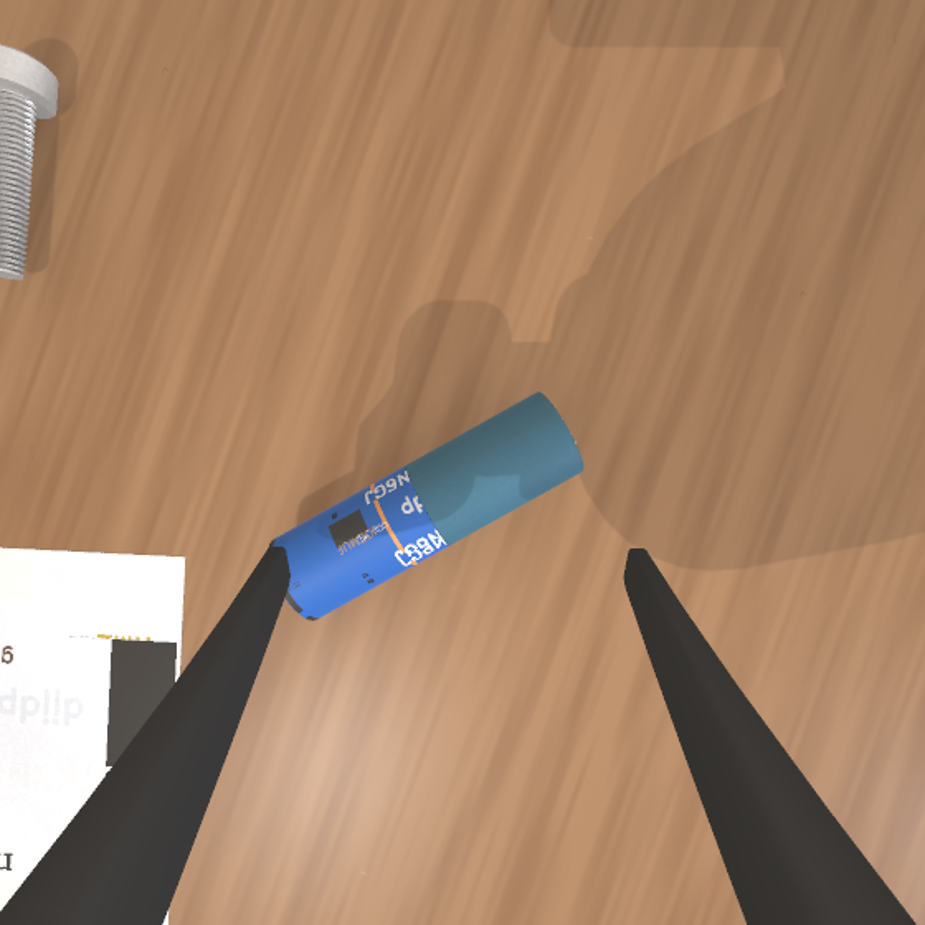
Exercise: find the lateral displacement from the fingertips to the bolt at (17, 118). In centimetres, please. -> 10.2 cm to the left.
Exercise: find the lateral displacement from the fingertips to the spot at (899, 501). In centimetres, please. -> 10.9 cm to the right.
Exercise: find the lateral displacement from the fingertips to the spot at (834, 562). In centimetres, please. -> 9.3 cm to the right.
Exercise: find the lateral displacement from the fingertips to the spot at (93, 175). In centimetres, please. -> 9.1 cm to the left.
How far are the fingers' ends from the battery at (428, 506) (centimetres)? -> Approximately 1.6 cm.
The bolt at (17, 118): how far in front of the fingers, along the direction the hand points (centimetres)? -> Approximately 6.9 cm.
